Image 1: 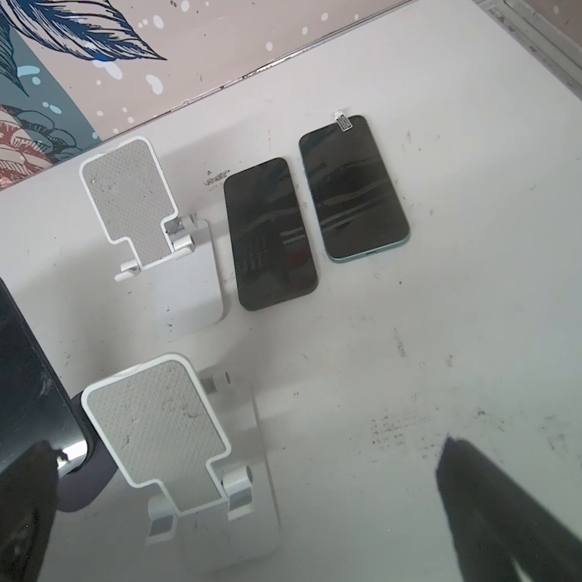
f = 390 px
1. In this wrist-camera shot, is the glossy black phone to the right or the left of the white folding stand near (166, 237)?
right
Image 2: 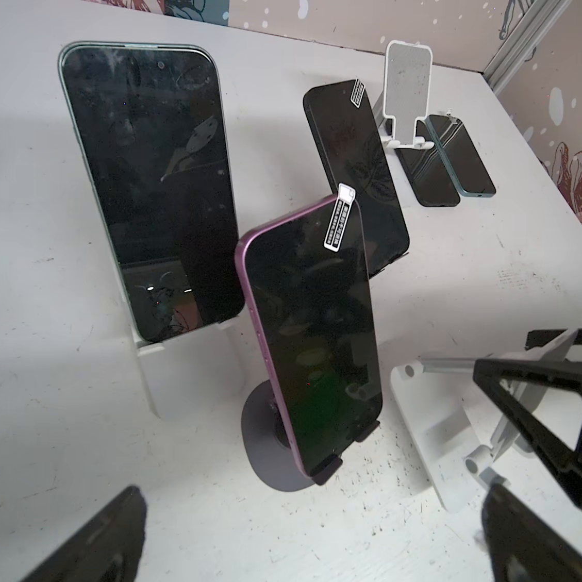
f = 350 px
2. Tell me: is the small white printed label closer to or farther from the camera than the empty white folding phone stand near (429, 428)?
closer
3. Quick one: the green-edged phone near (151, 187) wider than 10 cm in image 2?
no
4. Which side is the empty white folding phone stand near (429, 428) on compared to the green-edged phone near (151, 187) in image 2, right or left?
right
